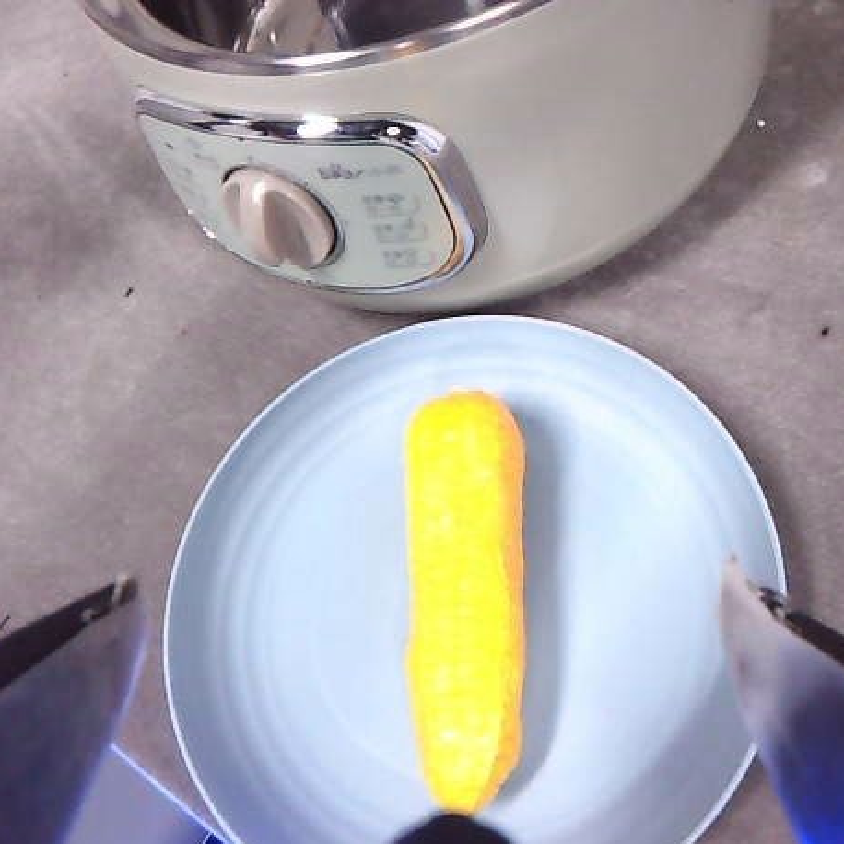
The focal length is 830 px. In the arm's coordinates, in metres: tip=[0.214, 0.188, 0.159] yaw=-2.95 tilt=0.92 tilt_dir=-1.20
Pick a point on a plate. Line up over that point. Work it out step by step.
Plate: pixel (277, 609)
Where the gripper would land: (537, 760)
Gap right in the image ≈ -0.091 m
Gap up in the image ≈ 0.052 m
Image right, in the arm's axes = (cos(yaw), sin(yaw)) = (cos(-2.95), sin(-2.95)) = (-0.982, -0.190)
Image up, in the arm's axes = (-sin(yaw), cos(yaw)) = (0.190, -0.982)
Move = gap right × image right + gap up × image up = -0.091 × (-0.982, -0.190) + 0.052 × (0.190, -0.982) = (0.099, -0.034) m
New position = tip + move = (0.214, 0.188) + (0.099, -0.034) = (0.313, 0.154) m
Distance to move = √(0.099² + (-0.034)²) = 0.105 m
Lined up already (within 0.02 m)? 0.105 ≥ 0.02, so no
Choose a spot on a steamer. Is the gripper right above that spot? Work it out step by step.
Steamer: pixel (572, 166)
Where the gripper would land: (537, 760)
Gap right in the image ≈ 0.027 m
Gap up in the image ≈ 0.163 m
Image right, in the arm's axes = (cos(yaw), sin(yaw)) = (cos(-2.95), sin(-2.95)) = (-0.982, -0.190)
Image up, in the arm's axes = (-sin(yaw), cos(yaw)) = (0.190, -0.982)
Move = gap right × image right + gap up × image up = 0.027 × (-0.982, -0.190) + 0.163 × (0.190, -0.982) = (0.004, -0.165) m
New position = tip + move = (0.214, 0.188) + (0.004, -0.165) = (0.218, 0.023) m
Distance to move = √(0.004² + (-0.165)²) = 0.165 m
Lined up (within 0.02 m)? 0.165 ≥ 0.02, so no
